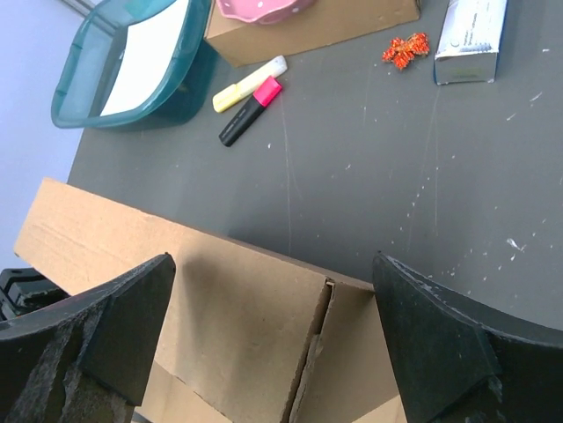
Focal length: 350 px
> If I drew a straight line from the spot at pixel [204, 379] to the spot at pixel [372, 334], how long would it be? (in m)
About 0.074m
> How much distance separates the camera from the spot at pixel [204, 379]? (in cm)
About 12.6cm
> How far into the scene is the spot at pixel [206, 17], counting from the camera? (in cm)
About 45.9cm
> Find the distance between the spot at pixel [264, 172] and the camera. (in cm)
About 41.5cm
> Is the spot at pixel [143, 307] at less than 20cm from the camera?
Yes
